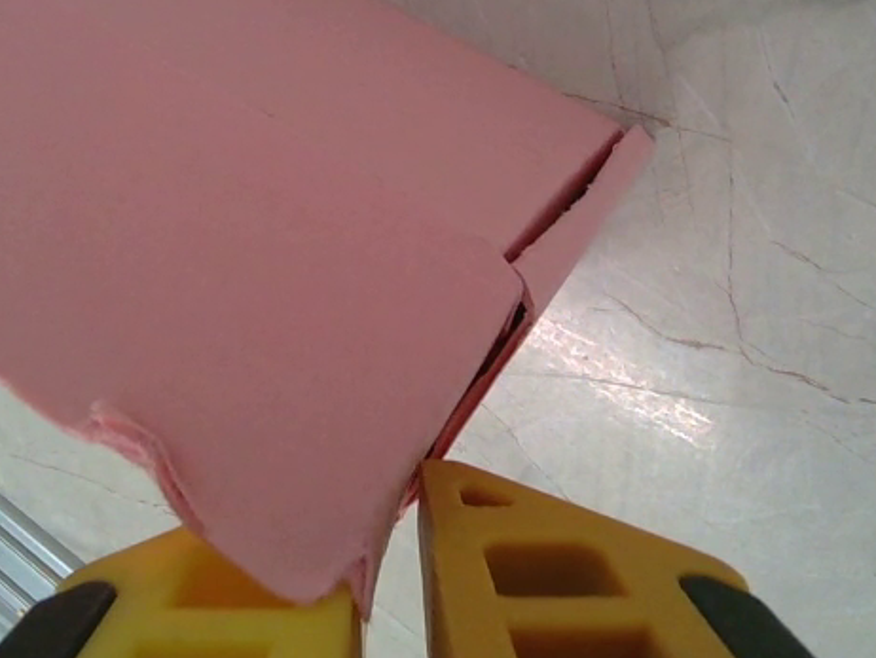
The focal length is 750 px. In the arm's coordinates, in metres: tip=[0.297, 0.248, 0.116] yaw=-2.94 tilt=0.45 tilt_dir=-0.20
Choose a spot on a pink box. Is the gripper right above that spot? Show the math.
Pink box: pixel (251, 224)
Going straight down, the gripper lands at: (560, 251)
Error right in the image ≈ -0.018 m
Error up in the image ≈ 0.035 m
Image right, in the arm's axes = (cos(yaw), sin(yaw)) = (cos(-2.94), sin(-2.94)) = (-0.980, -0.200)
Image up, in the arm's axes = (-sin(yaw), cos(yaw)) = (0.200, -0.980)
Move = error right × image right + error up × image up = -0.018 × (-0.980, -0.200) + 0.035 × (0.200, -0.980) = (0.025, -0.031) m
New position = tip + move = (0.297, 0.248) + (0.025, -0.031) = (0.322, 0.217) m
Length of the move = √(0.025² + (-0.031)²) = 0.040 m
Lined up (within 0.02 m)? 0.040 ≥ 0.02, so no
